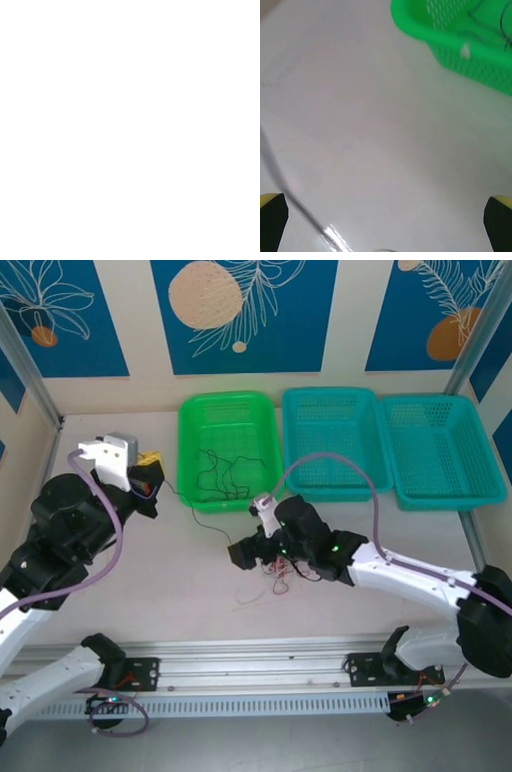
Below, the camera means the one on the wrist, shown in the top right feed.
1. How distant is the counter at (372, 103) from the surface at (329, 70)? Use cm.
Roughly 10.9 cm.
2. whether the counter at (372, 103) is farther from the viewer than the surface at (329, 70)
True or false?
False
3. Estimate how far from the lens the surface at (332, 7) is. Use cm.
42.8 cm or so.
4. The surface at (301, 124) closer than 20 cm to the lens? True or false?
False
